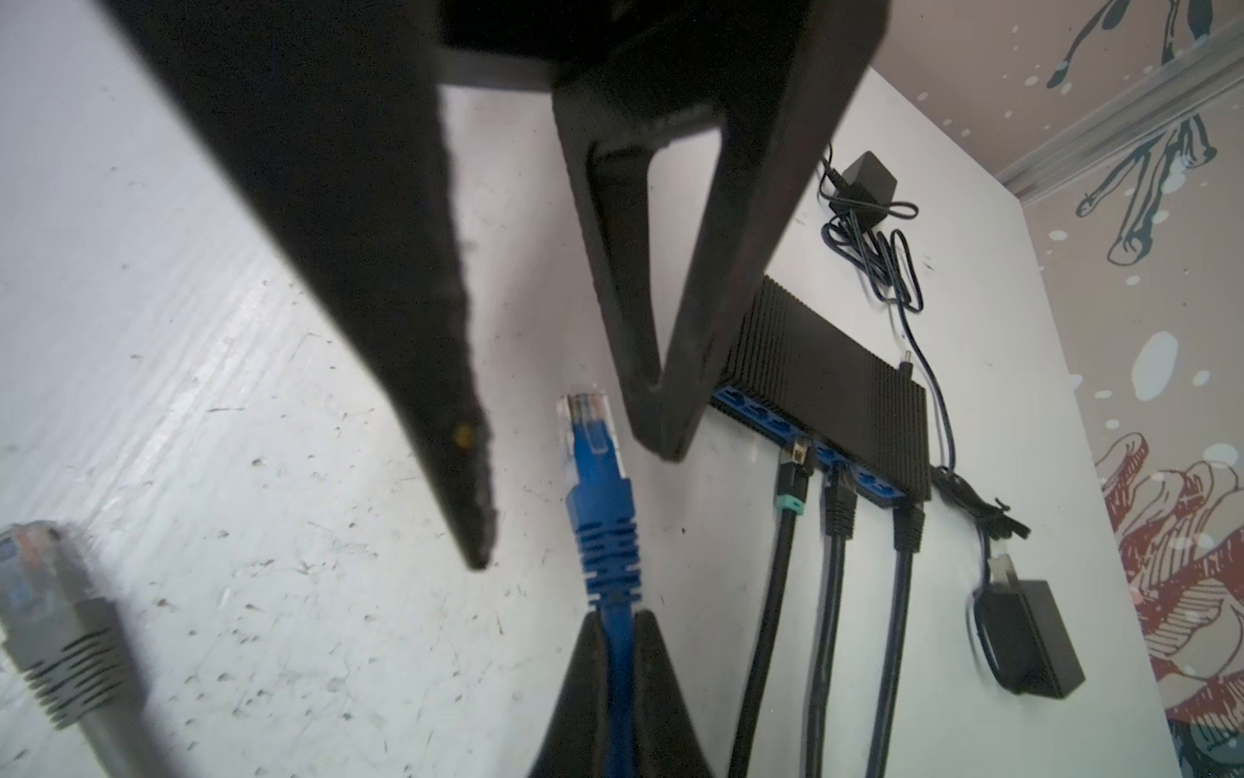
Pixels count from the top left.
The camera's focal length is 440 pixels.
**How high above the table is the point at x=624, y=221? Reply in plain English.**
The point at x=624, y=221 is 3.7 inches above the table.

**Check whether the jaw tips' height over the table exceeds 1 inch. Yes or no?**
Yes

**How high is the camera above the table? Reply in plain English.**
The camera is 6.4 inches above the table.

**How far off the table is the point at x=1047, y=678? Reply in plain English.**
Measured up from the table, the point at x=1047, y=678 is at 0.9 inches.

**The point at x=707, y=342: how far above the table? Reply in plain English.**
Relative to the table, the height of the point at x=707, y=342 is 4.2 inches.

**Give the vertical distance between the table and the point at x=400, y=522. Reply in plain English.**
Measured up from the table, the point at x=400, y=522 is at 0.0 inches.

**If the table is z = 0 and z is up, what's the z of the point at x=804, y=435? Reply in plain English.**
Measured up from the table, the point at x=804, y=435 is at 0.8 inches.

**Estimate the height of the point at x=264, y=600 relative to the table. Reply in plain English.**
Relative to the table, the height of the point at x=264, y=600 is 0.0 inches.

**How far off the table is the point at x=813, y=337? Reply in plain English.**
Relative to the table, the height of the point at x=813, y=337 is 1.1 inches.

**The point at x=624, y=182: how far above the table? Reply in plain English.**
The point at x=624, y=182 is 3.7 inches above the table.

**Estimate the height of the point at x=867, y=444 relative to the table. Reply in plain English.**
Relative to the table, the height of the point at x=867, y=444 is 1.0 inches.

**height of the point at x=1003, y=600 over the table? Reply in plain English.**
Measured up from the table, the point at x=1003, y=600 is at 0.6 inches.

